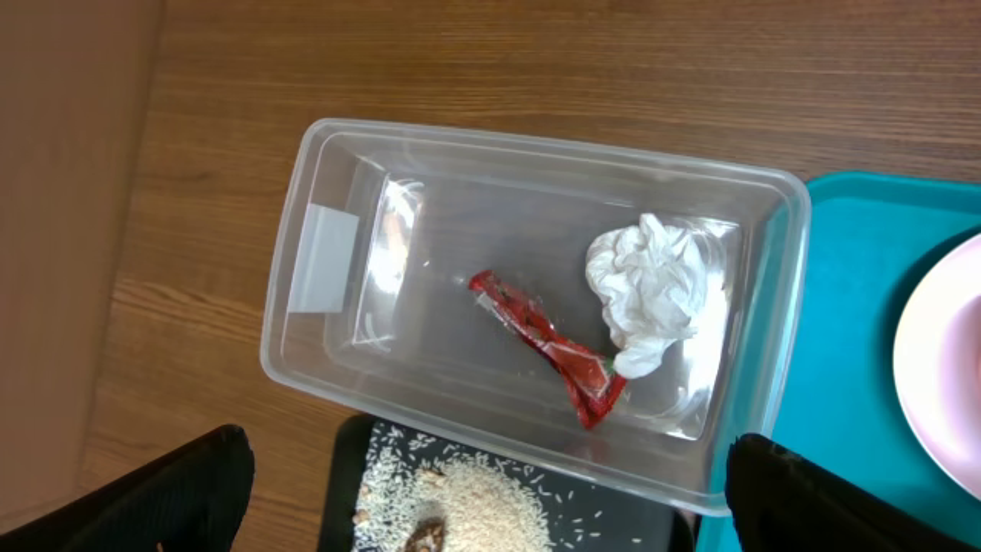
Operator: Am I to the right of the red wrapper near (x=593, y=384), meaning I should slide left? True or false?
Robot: false
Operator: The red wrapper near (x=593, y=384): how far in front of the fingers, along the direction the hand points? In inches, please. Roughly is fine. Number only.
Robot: 9
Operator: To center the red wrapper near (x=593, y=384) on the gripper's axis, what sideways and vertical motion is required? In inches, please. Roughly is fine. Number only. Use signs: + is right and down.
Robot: [3, 6]
